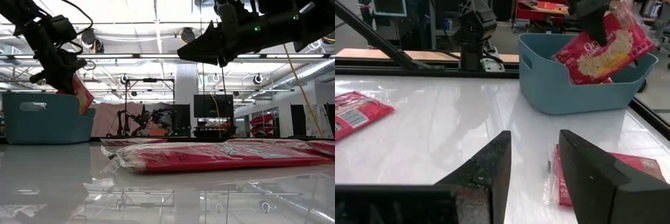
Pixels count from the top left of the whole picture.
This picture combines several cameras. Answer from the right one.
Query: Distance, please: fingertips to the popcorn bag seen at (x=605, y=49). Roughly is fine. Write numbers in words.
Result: fifteen inches
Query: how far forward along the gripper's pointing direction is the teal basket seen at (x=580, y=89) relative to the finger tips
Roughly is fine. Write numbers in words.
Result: twelve inches
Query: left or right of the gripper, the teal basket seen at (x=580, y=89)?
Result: right
